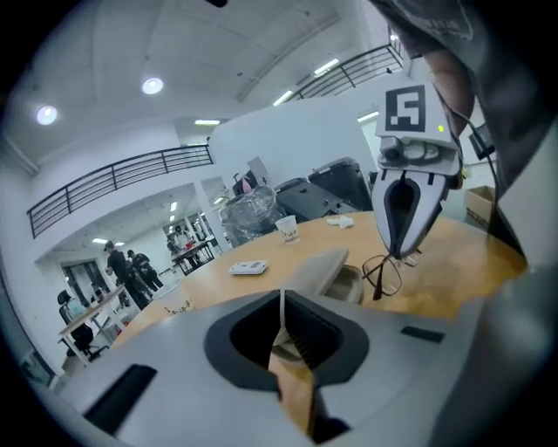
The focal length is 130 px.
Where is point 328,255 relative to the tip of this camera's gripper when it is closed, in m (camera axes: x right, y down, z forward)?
(0.056, -0.011, 0.060)

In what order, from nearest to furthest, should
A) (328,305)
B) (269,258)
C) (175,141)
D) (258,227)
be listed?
(328,305) < (269,258) < (258,227) < (175,141)

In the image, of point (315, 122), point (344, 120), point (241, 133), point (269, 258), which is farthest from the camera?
point (241, 133)

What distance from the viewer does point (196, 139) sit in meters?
3.65

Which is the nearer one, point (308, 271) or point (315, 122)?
point (308, 271)

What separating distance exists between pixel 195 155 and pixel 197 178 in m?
0.77

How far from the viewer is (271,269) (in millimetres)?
343

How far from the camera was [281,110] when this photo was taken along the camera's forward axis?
1918 mm

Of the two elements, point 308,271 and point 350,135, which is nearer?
point 308,271

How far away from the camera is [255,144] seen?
7.983 ft

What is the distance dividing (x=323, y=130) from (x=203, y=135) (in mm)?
4397

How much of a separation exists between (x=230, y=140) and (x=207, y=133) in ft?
7.45

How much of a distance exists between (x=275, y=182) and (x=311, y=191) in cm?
162.5

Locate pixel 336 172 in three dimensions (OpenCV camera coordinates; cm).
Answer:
(55.9, -52.4, 123.1)

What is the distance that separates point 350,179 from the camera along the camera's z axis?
1178mm

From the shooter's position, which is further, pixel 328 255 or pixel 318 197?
pixel 318 197

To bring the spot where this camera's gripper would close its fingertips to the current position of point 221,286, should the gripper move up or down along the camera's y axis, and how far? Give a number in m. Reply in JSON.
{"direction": "down", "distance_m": 0.130}

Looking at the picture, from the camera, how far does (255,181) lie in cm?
251.0

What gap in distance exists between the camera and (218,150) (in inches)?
123.50

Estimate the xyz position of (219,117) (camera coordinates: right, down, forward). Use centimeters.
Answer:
(-229.0, -394.3, 380.8)

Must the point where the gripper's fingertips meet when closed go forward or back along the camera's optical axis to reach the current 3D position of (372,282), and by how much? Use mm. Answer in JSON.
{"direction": "forward", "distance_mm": 63}

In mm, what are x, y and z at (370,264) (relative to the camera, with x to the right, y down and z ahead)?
(165, 77, 212)

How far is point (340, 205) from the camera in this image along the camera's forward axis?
863 millimetres

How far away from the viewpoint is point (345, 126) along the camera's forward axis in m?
1.54

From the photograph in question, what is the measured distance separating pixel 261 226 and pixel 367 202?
1101mm

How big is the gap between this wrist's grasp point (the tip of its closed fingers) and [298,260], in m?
0.23

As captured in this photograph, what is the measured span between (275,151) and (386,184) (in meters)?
2.50
